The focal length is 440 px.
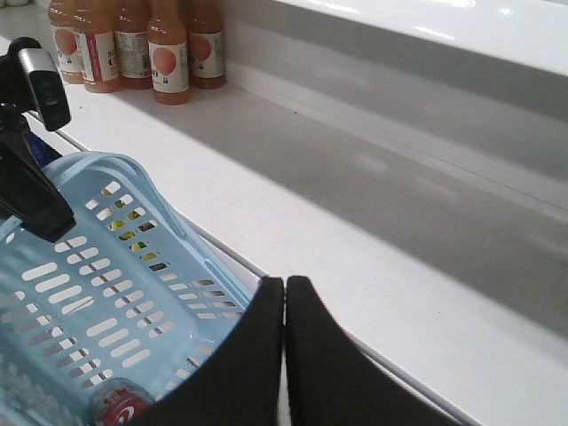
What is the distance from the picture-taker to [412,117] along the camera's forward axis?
0.65 metres

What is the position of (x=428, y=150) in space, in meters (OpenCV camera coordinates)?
(0.213, -0.074, 0.652)

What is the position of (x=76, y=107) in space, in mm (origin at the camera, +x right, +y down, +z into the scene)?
(-352, -157, 744)

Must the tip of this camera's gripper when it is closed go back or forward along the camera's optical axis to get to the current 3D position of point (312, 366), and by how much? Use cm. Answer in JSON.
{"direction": "back", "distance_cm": 4.6}

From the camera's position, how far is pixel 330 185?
0.61 meters

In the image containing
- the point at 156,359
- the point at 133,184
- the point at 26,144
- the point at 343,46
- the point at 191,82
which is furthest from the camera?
the point at 191,82

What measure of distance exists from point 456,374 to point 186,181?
39.2cm

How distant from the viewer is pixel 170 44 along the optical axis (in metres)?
0.72

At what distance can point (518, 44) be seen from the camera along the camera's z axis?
0.684 ft

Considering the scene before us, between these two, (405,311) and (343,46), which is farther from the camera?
(343,46)

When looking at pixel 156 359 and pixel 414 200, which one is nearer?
pixel 156 359

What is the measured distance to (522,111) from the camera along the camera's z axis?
0.55m

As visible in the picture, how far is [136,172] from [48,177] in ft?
0.22

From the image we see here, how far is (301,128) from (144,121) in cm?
26.2

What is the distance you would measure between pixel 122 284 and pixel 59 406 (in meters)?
0.11

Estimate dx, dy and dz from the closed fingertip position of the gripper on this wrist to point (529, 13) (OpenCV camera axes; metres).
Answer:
(0.113, -0.117, 0.083)

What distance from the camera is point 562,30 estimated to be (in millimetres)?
197

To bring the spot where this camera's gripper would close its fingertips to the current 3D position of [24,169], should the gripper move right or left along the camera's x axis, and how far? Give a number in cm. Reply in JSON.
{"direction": "left", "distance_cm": 17.0}

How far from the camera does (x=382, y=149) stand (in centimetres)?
70.4

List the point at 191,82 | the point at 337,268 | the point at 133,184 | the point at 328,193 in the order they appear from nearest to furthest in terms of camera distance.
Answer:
the point at 133,184 → the point at 337,268 → the point at 328,193 → the point at 191,82

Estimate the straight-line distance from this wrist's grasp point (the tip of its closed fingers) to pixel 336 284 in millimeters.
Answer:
344

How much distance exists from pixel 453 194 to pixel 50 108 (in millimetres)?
503

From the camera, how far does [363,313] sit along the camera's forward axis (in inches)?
16.76

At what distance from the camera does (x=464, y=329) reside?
1.380ft

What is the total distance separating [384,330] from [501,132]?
325 millimetres

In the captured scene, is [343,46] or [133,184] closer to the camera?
[133,184]

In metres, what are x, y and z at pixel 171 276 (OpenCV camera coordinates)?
(-0.112, 0.076, 0.435)
